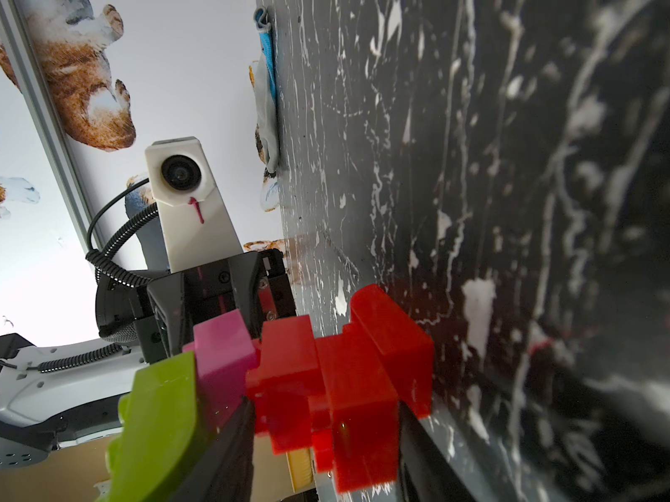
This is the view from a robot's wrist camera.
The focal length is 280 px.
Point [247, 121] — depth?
~61.1 cm
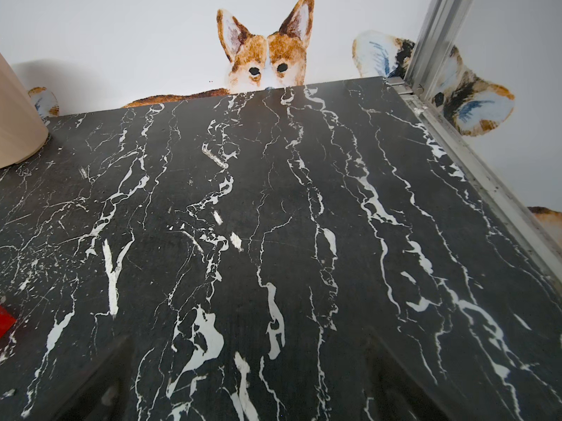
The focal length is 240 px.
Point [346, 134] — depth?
~32.7 cm
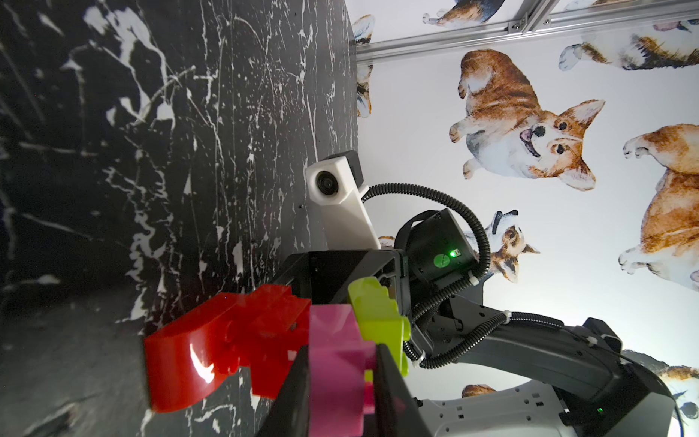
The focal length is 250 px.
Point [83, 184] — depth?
~8.1 cm
